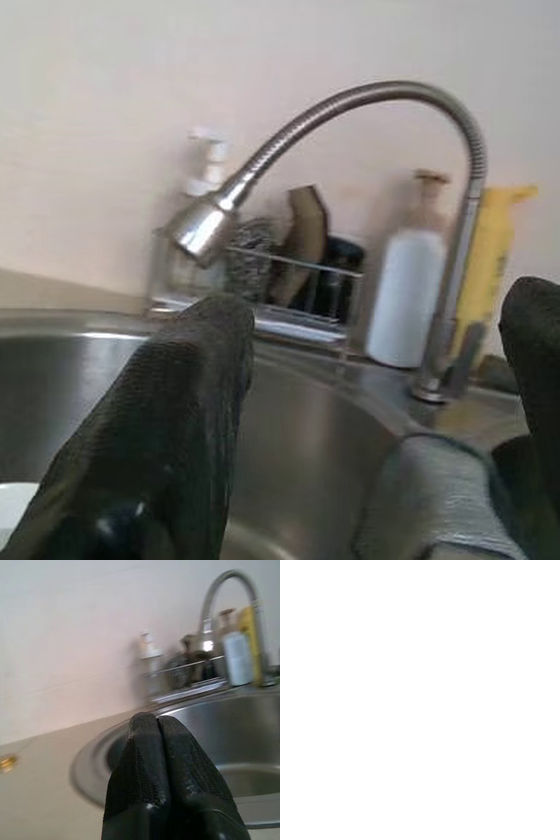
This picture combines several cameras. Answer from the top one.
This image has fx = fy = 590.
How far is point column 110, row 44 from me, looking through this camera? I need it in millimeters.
approximately 610 mm
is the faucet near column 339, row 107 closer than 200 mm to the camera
no
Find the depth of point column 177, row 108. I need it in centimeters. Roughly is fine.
approximately 61 cm
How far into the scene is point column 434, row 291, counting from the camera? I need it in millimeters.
approximately 541 mm
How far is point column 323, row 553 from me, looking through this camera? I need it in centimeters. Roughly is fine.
approximately 46 cm
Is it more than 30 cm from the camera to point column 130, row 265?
yes
